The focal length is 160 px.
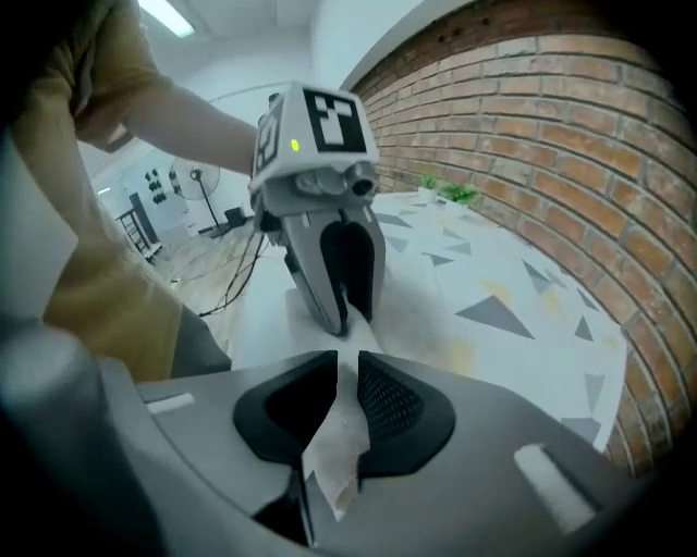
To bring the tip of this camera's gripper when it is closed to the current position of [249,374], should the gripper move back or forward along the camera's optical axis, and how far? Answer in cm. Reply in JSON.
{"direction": "back", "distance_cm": 4.9}

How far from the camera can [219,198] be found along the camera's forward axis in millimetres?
2078

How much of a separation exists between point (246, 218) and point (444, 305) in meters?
3.050

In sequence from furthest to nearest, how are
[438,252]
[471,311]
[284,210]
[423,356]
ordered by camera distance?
[438,252]
[471,311]
[423,356]
[284,210]

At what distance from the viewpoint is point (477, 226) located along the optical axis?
348 mm

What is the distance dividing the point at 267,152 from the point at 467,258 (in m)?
0.311

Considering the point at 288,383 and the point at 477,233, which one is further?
the point at 477,233

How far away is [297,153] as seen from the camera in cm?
8.0

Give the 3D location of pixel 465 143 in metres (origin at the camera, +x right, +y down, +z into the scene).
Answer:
(0.353, -0.396, 0.363)

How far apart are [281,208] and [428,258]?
0.233 metres

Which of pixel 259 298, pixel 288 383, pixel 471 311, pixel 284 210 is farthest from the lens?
pixel 259 298

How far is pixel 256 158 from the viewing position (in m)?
0.104

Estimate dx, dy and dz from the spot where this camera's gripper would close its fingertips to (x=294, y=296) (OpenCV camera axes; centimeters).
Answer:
(-6.5, -2.1, 9.5)

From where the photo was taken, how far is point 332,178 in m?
0.113

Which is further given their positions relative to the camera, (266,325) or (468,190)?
(468,190)

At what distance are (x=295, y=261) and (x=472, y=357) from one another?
0.181 meters

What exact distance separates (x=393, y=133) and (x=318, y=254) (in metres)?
0.932

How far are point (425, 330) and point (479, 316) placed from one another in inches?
2.98

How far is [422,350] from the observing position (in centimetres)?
14.0

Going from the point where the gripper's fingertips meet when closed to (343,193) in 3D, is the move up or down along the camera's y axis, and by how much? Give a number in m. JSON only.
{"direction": "up", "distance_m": 0.116}

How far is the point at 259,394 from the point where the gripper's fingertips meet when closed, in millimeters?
67

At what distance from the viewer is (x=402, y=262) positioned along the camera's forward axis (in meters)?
0.248

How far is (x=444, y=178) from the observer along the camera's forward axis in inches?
19.53

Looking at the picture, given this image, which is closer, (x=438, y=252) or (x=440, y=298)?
(x=440, y=298)

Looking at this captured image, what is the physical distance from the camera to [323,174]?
0.109 metres

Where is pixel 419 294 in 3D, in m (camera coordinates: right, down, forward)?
(0.087, 0.029, 0.197)

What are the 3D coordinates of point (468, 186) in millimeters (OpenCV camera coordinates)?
(297, -214, 333)
